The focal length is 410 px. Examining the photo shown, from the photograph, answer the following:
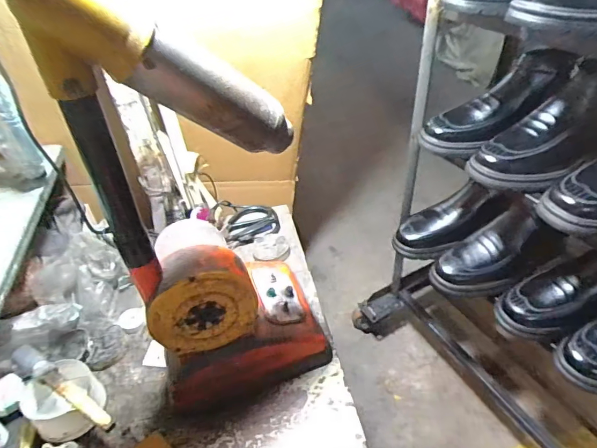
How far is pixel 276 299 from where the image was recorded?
0.627m

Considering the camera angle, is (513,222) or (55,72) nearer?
(55,72)

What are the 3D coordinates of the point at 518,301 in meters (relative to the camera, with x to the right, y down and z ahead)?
(0.353, 0.123, 0.653)

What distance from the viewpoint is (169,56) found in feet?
1.113

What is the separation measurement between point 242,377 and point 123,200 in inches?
11.85

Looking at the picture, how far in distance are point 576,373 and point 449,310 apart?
1.815 ft

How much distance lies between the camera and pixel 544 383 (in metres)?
0.861

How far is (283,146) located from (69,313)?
17.73 inches

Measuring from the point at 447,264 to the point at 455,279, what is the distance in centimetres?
3.0

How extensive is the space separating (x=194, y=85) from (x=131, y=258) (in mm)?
200

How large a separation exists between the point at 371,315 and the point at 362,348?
0.104 m

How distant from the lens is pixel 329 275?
1.281 meters

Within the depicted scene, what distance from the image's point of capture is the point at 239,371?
571mm

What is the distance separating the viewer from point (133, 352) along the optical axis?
0.667 m

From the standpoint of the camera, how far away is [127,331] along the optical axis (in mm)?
686

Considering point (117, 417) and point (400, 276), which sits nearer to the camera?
point (117, 417)

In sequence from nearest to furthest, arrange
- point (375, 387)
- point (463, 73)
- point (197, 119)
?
point (197, 119)
point (375, 387)
point (463, 73)

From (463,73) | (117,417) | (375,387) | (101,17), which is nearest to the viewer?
(101,17)

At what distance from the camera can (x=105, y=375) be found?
0.620 m

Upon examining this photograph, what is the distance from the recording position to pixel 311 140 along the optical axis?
159.0 cm

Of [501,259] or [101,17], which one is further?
[501,259]

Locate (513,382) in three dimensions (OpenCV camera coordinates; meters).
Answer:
(0.501, 0.369, 0.958)

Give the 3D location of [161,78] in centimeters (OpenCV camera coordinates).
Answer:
(-11.7, -12.4, 34.6)
